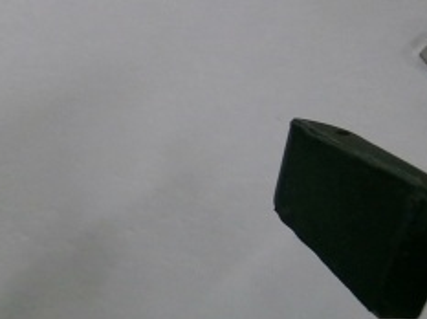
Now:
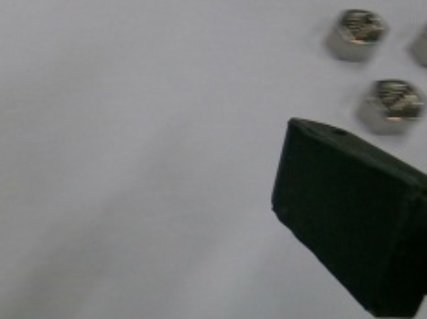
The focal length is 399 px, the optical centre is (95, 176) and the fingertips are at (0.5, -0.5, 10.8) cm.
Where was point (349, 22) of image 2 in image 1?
out of view
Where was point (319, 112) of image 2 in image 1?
[406, 125]
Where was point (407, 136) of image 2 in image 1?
out of view
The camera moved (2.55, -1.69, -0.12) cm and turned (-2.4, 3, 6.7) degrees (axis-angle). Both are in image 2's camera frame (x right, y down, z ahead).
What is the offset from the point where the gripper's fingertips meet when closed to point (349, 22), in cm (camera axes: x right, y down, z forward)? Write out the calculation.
Match in image 1: out of view, so can't triangulate
Depth ≈ 18.5 cm
Right of the camera = (x - centre x) * depth / focal length = (349 - 95) * 18.5 / 399 = 11.8 cm
Down from the camera = (y - centre y) * depth / focal length = (22 - 176) * 18.5 / 399 = -7.1 cm
From the fingertips = (right, down, depth) - fingertips = (11.8, -7.1, 18.5) - (0.5, -0.5, 10.8) = (11.3, -6.6, 7.7) cm
Between the fingers? no
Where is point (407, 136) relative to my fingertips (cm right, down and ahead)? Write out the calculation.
Match in image 1: out of view, so can't triangulate
Depth ≈ 17.1 cm
Right of the camera = (x - centre x) * depth / focal length = (407 - 95) * 17.1 / 399 = 13.4 cm
Down from the camera = (y - centre y) * depth / focal length = (136 - 176) * 17.1 / 399 = -1.7 cm
From the fingertips = (right, down, depth) - fingertips = (13.4, -1.7, 17.1) - (0.5, -0.5, 10.8) = (12.9, -1.2, 6.3) cm
Between the fingers? no
